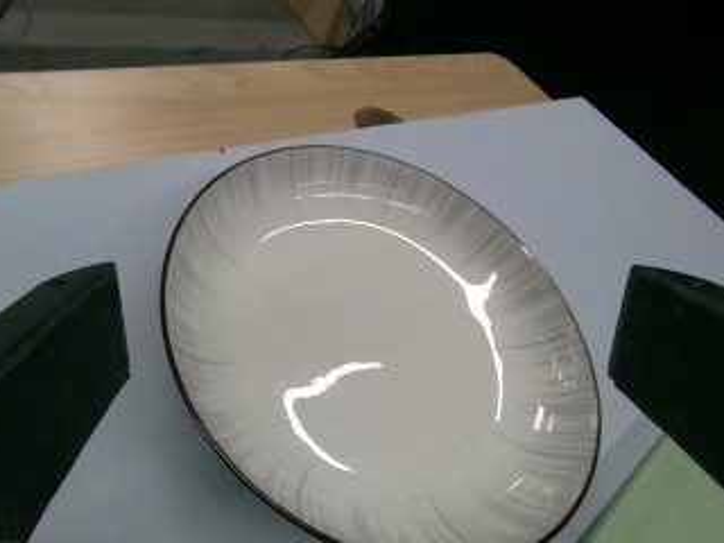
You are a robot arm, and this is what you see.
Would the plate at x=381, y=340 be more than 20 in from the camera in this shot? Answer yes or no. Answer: no
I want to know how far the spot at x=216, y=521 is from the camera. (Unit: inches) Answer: 6.0 in
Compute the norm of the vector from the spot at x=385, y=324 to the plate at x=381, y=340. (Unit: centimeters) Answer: 0.9 cm
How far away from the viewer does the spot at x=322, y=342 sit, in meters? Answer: 0.208 m
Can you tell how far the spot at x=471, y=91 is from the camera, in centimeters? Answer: 46.7 cm
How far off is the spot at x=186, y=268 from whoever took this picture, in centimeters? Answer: 18.1 cm
